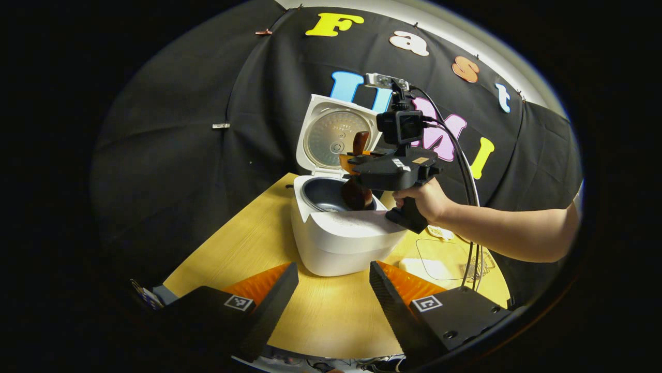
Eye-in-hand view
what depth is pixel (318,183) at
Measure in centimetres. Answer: 48.2cm
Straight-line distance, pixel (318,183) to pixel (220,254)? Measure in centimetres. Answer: 35.1cm
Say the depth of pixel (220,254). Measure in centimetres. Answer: 30.4cm
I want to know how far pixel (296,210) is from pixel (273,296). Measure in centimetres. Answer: 28.0cm
